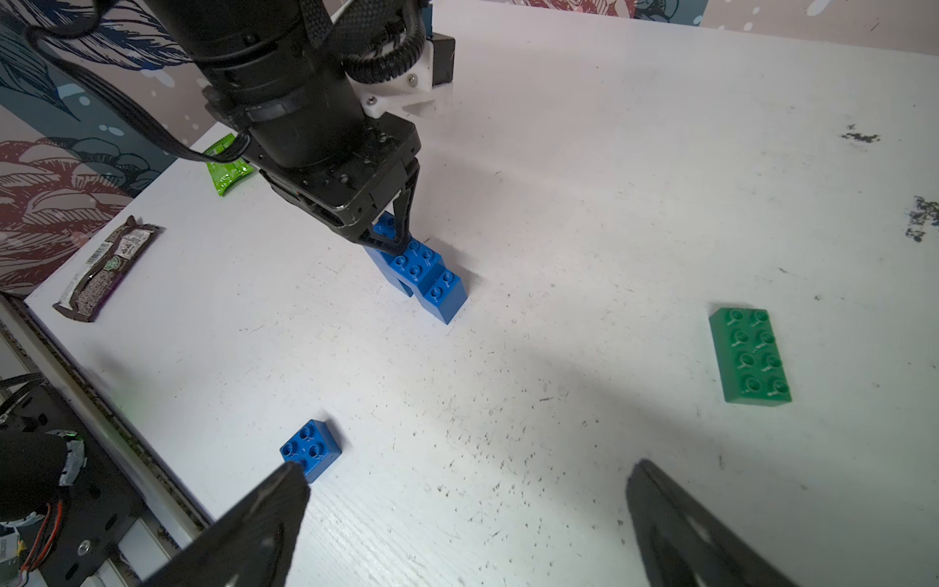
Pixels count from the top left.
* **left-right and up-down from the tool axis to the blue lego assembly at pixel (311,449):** Left 122 mm, then down 129 mm.
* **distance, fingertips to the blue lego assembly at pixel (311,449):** 211 mm.
